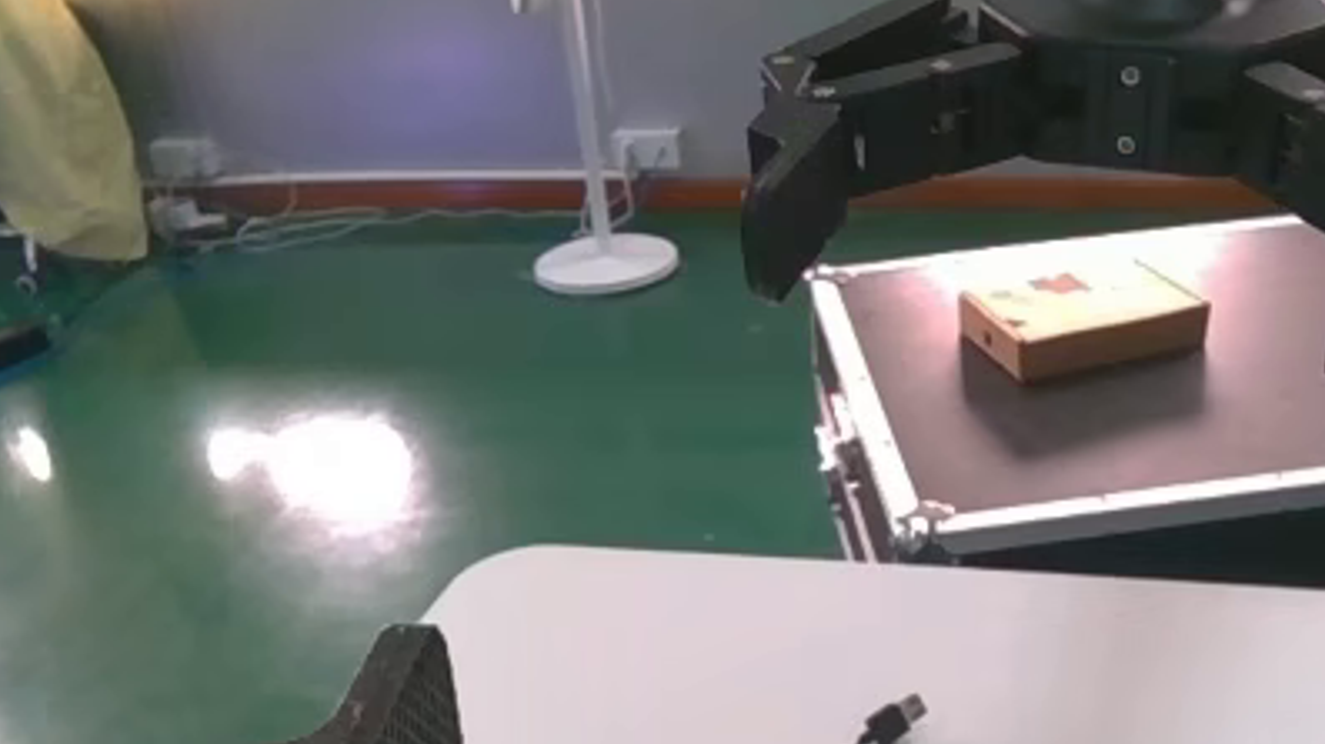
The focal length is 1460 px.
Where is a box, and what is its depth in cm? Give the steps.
Pixel: (1099, 315)
Endpoints: (968, 341), (1197, 295)
Size in the image = √((1197 - 968)² + (341 - 295)²) = 234 px
Actual size ≈ 26.0 cm
Depth = focal length × actual size / size in the image = 1460 × 26.0 / 234 = 162.2 cm
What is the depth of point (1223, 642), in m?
0.806
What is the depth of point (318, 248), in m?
3.362
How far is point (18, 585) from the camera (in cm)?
216.1
